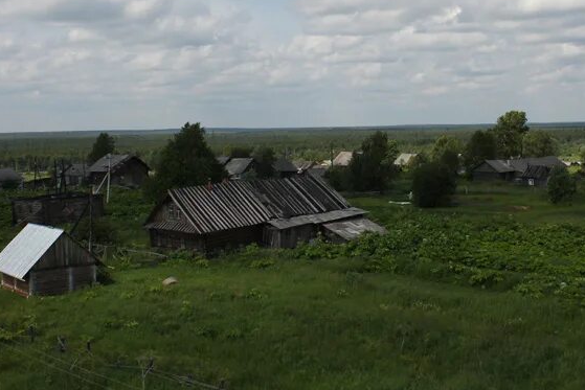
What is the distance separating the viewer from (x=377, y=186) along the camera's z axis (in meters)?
69.6

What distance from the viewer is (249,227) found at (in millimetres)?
37878

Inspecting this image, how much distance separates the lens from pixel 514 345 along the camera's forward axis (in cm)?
1859

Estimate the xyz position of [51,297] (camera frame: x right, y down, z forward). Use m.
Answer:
(-9.37, 3.96, 26.36)

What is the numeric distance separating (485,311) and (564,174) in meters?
38.7

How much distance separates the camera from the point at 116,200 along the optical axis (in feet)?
206

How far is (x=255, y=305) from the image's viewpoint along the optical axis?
75.3 feet

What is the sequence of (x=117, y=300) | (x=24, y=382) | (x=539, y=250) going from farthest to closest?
(x=539, y=250), (x=117, y=300), (x=24, y=382)

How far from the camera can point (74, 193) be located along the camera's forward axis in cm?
5246

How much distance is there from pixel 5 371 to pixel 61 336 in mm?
2552

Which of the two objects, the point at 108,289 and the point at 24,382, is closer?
the point at 24,382

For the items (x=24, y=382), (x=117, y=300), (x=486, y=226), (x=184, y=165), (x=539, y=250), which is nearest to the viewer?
(x=24, y=382)

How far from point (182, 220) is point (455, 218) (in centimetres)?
2026

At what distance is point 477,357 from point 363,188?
5195 centimetres

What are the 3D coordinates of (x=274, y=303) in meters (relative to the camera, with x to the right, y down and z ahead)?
(-0.58, 3.82, 23.02)

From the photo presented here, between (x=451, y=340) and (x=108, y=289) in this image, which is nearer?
(x=451, y=340)

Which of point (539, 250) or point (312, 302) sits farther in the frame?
point (539, 250)

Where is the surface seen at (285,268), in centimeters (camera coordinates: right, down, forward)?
(-29, 343, 3056)

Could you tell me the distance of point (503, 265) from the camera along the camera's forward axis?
28.6 meters

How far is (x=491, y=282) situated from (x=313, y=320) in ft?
30.1

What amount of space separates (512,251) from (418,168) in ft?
81.7

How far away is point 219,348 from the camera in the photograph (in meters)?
19.1

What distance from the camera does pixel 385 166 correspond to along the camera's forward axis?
227ft
